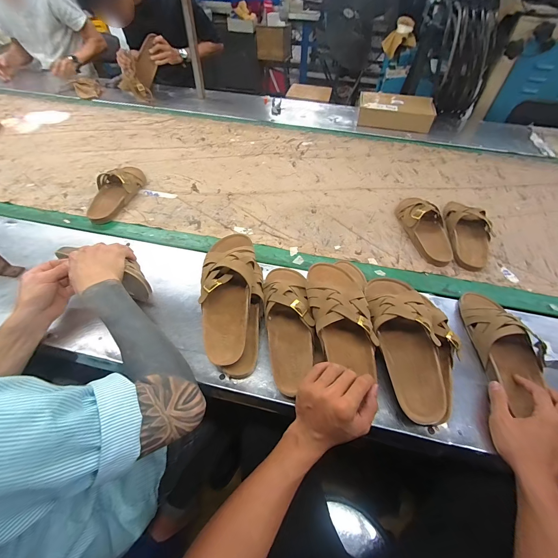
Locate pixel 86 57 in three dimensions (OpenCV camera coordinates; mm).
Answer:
(-1082, -1246, 1540)

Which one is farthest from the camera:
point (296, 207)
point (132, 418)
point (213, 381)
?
point (296, 207)

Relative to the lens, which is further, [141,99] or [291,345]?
[141,99]

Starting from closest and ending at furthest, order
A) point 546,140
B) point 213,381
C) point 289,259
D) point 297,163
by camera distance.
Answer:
point 213,381, point 289,259, point 297,163, point 546,140

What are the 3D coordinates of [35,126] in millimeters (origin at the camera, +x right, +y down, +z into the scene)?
(-951, -593, 1070)

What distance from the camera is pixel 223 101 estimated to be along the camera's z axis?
1.369 metres

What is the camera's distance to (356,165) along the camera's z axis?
97.1cm

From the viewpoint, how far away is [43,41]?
4.736 ft

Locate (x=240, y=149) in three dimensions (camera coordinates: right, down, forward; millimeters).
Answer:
(-143, -481, 1021)

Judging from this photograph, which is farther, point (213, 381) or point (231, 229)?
point (231, 229)

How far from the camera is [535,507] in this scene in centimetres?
37.1

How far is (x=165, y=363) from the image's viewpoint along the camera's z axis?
0.399 m

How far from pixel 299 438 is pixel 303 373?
0.327 ft

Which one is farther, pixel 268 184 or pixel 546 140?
pixel 546 140

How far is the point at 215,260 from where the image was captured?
1.720ft

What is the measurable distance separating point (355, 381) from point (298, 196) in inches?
23.38

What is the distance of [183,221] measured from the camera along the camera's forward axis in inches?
29.68

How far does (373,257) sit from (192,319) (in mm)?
450

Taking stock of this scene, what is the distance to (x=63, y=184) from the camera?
84.6 centimetres

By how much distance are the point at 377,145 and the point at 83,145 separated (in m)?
1.094

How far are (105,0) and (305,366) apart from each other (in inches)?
64.02

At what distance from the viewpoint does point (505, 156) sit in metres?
1.066

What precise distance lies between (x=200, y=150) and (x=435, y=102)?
3.531 feet
